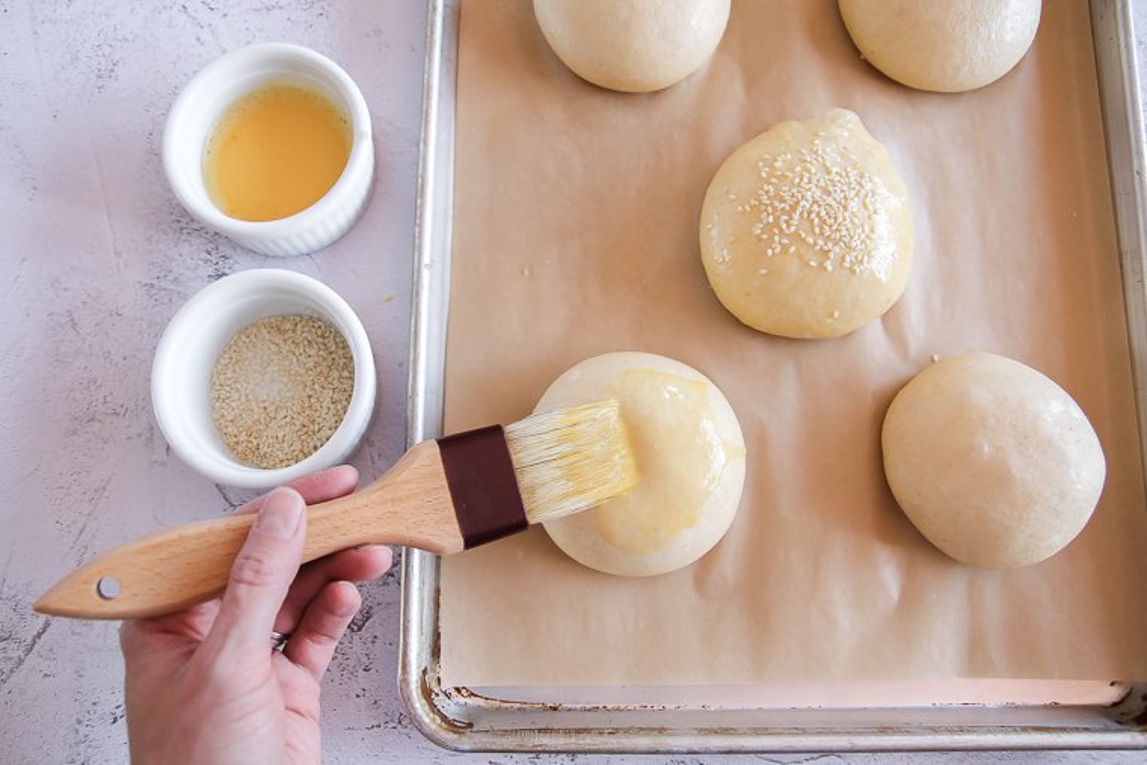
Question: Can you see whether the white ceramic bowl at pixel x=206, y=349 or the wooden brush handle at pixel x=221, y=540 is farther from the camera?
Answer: the white ceramic bowl

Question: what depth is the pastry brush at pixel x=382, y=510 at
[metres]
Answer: 0.409 metres

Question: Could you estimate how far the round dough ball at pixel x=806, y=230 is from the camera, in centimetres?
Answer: 47.7 centimetres

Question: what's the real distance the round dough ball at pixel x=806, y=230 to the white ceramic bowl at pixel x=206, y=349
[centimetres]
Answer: 26.0 centimetres

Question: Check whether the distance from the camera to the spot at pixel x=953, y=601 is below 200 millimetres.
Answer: no

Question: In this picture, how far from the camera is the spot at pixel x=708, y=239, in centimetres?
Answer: 49.0 centimetres

